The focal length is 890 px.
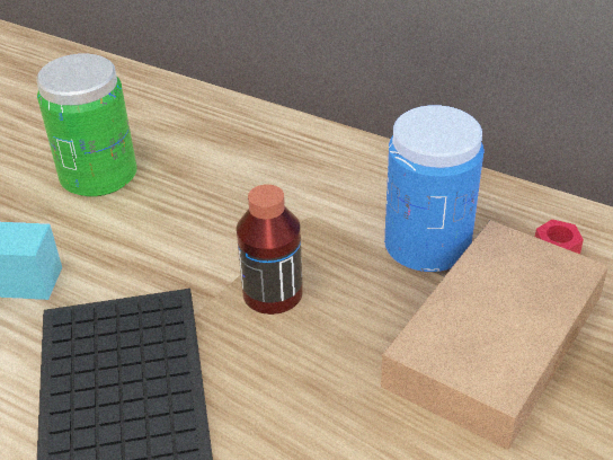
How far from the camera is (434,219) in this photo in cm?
78.0

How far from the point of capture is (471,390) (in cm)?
67.2

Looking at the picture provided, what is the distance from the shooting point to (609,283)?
81.5cm

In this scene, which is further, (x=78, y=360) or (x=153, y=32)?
(x=153, y=32)

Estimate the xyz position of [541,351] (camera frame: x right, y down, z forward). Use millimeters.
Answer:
(185, 95, 700)

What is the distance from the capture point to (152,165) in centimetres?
96.9

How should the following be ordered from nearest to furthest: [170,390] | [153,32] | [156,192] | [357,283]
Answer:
[170,390] < [357,283] < [156,192] < [153,32]

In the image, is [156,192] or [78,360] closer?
[78,360]

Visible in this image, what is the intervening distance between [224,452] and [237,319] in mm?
140

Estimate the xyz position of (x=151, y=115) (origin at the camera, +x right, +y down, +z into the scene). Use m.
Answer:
(-0.180, -0.133, 1.041)

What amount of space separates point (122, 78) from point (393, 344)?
56.7 centimetres

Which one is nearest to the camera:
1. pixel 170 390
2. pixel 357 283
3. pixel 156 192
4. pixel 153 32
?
pixel 170 390

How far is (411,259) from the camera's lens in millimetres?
818

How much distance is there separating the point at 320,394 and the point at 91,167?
1.134 ft

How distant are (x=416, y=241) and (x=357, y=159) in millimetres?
192

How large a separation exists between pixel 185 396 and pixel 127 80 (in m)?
0.52

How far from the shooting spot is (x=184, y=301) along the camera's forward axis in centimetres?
79.2

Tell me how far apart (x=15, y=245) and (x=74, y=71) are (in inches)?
7.48

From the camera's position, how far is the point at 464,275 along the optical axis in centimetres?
76.6

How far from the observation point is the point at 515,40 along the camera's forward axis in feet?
3.49

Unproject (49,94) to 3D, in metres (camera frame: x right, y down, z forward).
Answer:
(-0.244, -0.129, 0.852)

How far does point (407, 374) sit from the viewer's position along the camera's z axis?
698 millimetres

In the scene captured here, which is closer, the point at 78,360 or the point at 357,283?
the point at 78,360
